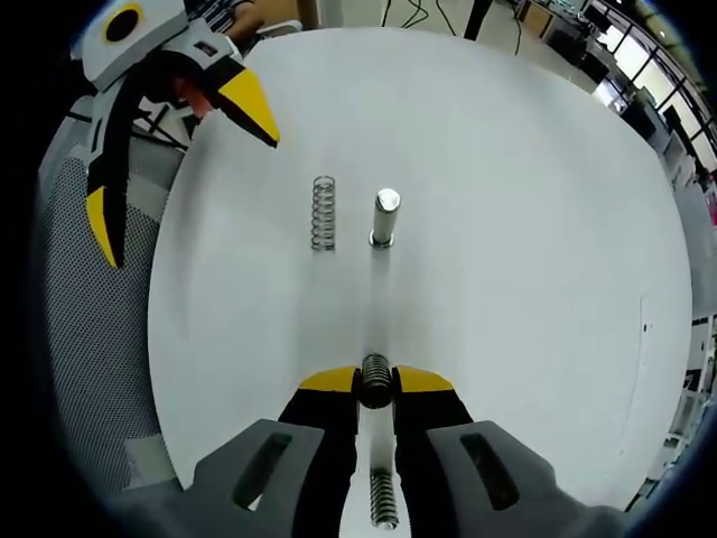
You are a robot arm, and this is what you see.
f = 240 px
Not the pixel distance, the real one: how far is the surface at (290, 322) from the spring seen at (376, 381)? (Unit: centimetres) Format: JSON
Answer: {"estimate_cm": 7.3}
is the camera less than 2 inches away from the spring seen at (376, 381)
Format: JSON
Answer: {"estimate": false}
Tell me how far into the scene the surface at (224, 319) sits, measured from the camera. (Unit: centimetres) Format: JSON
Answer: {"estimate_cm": 14.8}
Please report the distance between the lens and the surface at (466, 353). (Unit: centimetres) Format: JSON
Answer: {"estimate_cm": 14.3}
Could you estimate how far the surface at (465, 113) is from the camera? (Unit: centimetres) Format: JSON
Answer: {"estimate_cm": 19.3}
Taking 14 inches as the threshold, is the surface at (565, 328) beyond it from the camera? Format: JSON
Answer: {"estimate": false}
